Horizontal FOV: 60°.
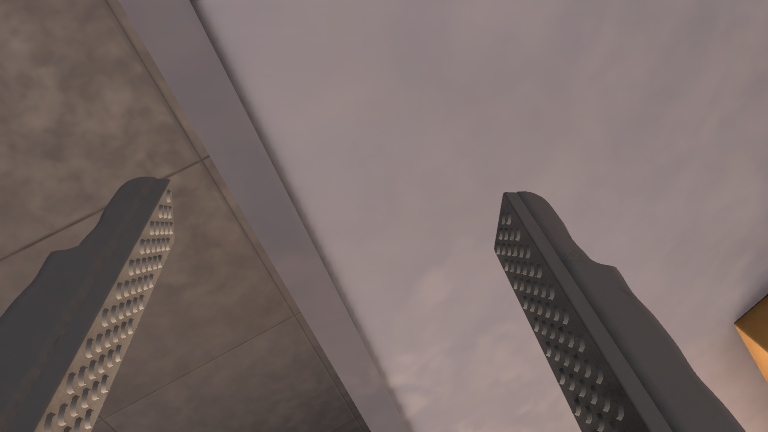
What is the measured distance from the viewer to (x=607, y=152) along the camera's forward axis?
358 millimetres

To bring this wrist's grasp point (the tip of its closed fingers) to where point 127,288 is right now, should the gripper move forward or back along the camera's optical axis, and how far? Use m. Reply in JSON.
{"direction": "back", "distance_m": 0.045}

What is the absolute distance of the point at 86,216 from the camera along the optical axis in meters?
1.132

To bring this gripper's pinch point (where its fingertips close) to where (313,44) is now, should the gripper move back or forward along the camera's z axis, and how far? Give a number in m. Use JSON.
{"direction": "forward", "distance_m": 0.087}

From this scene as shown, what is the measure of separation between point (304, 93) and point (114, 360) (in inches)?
6.58

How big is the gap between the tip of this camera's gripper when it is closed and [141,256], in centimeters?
5.1

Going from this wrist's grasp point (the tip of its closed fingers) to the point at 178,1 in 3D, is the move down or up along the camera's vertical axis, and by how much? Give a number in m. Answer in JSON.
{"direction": "up", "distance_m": 0.071}

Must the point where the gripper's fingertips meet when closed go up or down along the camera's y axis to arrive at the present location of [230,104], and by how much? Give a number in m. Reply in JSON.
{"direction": "up", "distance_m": 0.041}

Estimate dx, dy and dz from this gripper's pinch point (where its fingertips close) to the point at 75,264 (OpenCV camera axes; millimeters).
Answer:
(-44, 9, -48)

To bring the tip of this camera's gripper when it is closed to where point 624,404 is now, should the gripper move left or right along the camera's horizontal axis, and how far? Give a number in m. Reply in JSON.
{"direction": "right", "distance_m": 0.047}

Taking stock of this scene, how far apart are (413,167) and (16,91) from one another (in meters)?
0.881

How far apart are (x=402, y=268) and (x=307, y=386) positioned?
1.337m

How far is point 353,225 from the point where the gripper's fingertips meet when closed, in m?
0.146

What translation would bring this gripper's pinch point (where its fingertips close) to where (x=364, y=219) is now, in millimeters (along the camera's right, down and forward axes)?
(2, 2, 147)

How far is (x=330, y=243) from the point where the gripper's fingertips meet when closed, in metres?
0.148

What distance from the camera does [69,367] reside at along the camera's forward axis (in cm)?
9.6

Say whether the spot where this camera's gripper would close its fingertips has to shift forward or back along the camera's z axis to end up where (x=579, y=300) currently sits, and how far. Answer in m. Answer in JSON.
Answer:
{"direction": "back", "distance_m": 0.045}

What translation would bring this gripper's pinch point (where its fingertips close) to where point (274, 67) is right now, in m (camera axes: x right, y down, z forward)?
(-0.030, -0.056, 0.086)

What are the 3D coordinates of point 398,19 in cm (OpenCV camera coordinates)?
(0.6, -7.8, 26.4)

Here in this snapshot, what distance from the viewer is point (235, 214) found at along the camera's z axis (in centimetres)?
125.2
